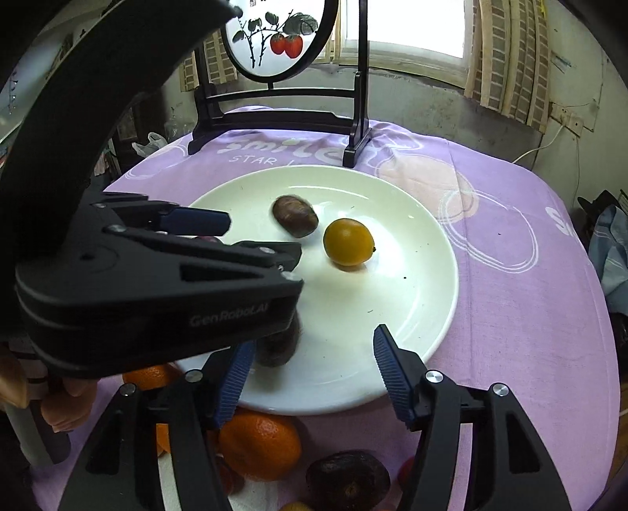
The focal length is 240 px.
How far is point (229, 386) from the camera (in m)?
0.08
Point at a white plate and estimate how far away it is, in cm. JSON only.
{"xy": [406, 288], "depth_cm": 18.9}
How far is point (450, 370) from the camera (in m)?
0.15
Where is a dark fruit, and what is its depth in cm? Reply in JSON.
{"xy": [295, 215], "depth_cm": 20.7}
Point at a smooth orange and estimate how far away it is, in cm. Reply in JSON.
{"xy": [347, 240], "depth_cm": 18.7}
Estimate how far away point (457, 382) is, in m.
0.14
